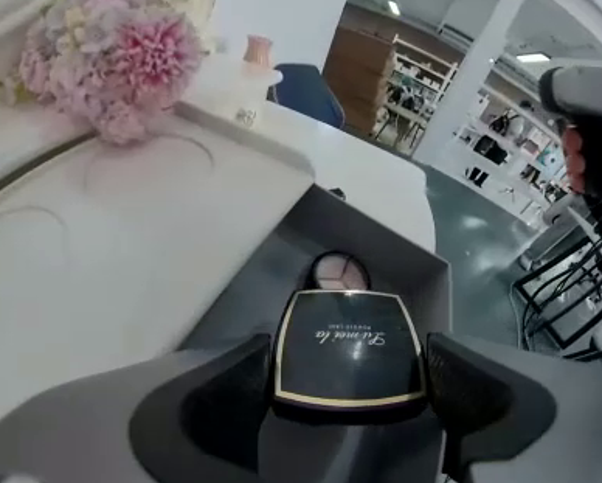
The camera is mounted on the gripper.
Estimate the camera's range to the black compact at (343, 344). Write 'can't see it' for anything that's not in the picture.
I'd estimate 0.10 m.

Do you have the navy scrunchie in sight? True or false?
False

